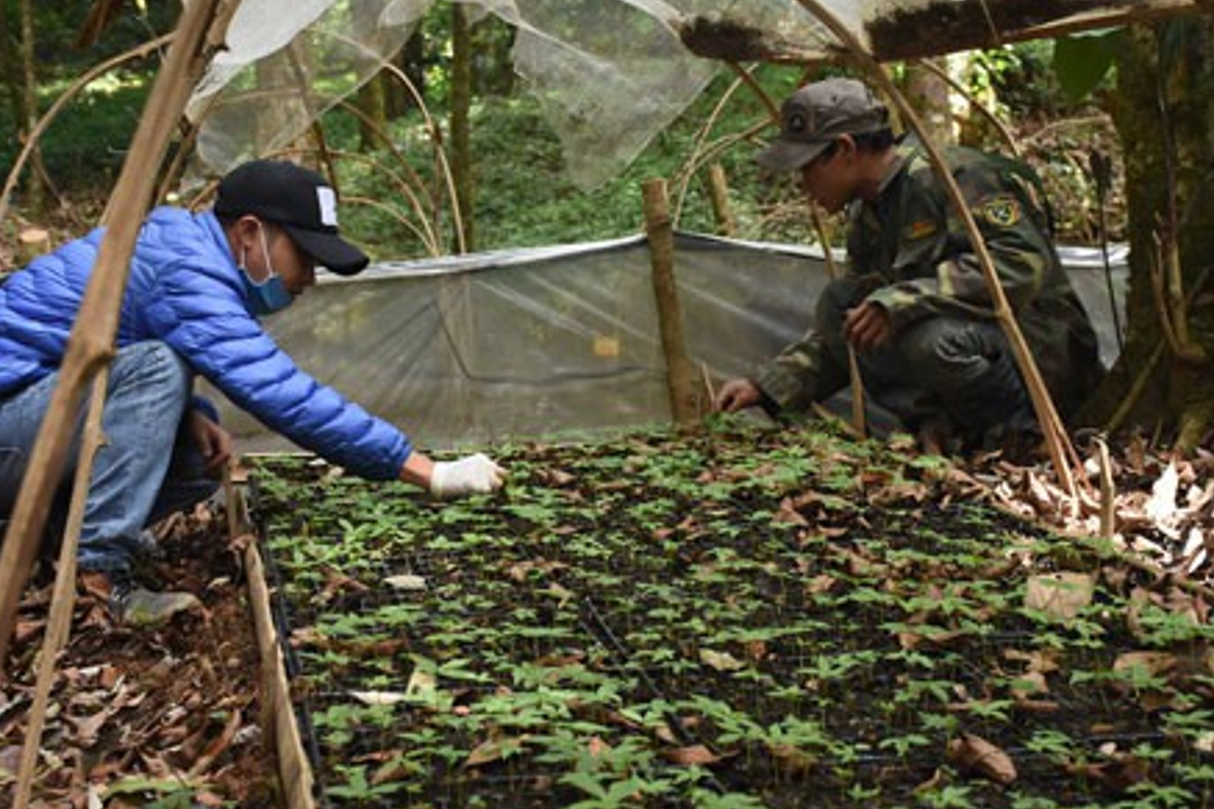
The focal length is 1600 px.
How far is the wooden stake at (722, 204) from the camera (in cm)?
706.6
